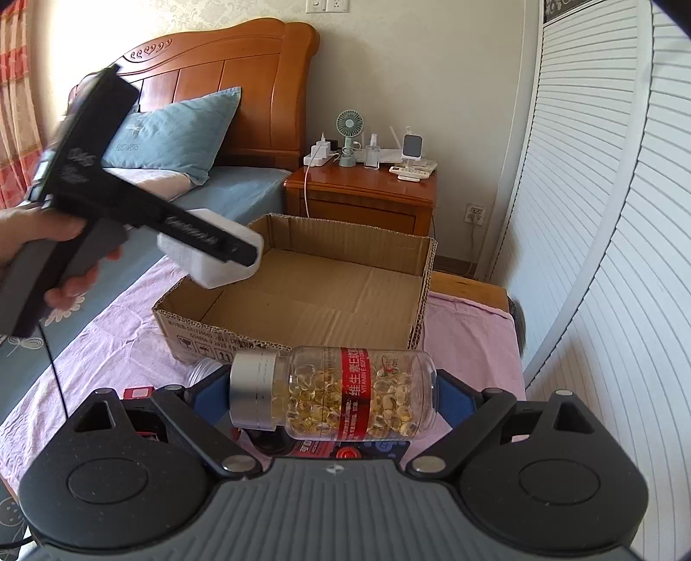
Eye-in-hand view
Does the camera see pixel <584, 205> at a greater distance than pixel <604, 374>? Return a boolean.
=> true
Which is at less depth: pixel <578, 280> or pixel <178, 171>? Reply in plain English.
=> Going with pixel <578, 280>.
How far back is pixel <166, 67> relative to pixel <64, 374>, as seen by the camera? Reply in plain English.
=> Pixel <166, 67> sits 767 mm further back.
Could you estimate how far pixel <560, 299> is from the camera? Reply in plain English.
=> Maybe 622 mm.
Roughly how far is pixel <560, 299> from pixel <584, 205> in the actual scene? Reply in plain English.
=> They're about 229 mm apart.
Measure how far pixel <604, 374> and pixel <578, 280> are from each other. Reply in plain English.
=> Close to 207 mm.
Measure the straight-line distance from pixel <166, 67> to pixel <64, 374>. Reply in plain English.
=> Roughly 1469 mm in a straight line.
